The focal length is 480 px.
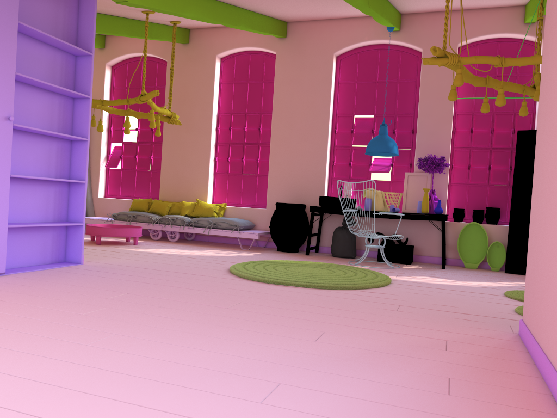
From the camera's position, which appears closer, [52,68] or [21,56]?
[21,56]

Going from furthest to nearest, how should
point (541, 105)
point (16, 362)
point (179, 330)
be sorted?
point (541, 105) → point (179, 330) → point (16, 362)

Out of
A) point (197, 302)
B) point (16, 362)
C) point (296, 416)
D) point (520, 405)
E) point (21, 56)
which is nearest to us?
point (296, 416)

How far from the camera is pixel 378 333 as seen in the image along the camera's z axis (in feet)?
10.6

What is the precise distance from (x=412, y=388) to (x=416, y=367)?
328mm

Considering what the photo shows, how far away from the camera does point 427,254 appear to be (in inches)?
313

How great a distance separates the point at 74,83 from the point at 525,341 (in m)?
5.07

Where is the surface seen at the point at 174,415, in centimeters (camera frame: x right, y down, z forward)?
(-39, 76, 183)

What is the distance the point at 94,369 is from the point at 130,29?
6836 millimetres

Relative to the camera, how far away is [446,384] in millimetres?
2351

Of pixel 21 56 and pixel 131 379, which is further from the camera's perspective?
pixel 21 56

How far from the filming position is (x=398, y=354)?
2.78 m

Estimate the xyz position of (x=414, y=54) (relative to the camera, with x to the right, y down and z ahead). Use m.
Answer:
(2.32, -2.72, 8.22)

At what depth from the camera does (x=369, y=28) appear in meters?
8.29

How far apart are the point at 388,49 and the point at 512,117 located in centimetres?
235

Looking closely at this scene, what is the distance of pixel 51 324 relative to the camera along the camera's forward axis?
296 cm

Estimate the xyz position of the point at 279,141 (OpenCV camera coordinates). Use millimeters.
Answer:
(15, -1333, 8838)

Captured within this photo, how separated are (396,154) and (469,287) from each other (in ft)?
8.44

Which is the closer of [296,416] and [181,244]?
[296,416]

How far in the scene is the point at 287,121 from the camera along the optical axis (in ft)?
28.8

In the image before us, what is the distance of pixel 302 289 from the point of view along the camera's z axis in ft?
15.5

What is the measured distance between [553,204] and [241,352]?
1.90 metres

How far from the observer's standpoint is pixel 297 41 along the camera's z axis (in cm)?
872
